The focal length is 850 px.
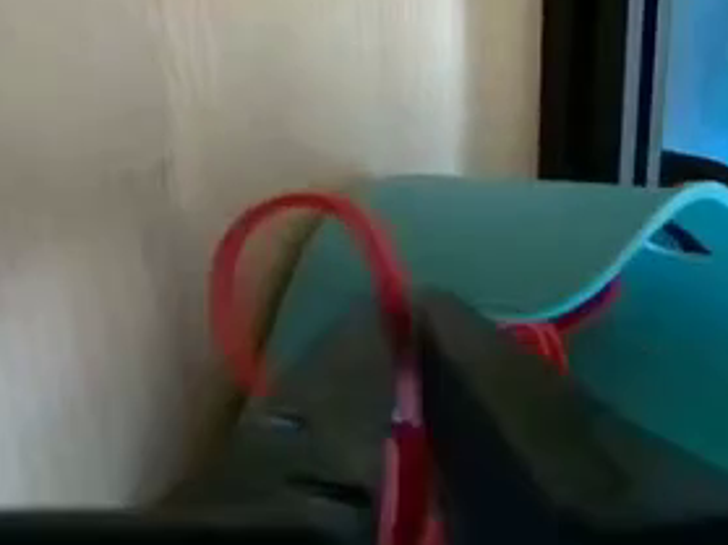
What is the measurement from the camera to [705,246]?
0.559 ft

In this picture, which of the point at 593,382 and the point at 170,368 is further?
the point at 593,382

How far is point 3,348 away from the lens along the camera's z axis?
123mm

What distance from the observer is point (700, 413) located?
0.197 meters

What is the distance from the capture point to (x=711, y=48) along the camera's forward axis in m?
2.130

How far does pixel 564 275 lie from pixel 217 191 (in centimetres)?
5.9

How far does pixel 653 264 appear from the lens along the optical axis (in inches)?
7.51

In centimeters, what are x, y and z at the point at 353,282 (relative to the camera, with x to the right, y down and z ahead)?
(-0.2, 0.2, 14.8)

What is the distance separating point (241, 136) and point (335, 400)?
0.080 meters

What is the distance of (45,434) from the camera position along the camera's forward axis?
0.132 meters

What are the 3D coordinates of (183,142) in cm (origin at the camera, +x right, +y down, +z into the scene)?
(-3.0, -2.1, 13.7)

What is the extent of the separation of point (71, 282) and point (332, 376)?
0.211 feet

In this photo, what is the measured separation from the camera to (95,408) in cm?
13.7

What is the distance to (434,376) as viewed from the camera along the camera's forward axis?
0.095 metres

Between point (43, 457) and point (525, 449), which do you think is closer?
point (525, 449)

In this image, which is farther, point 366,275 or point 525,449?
point 366,275

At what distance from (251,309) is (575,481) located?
100 millimetres
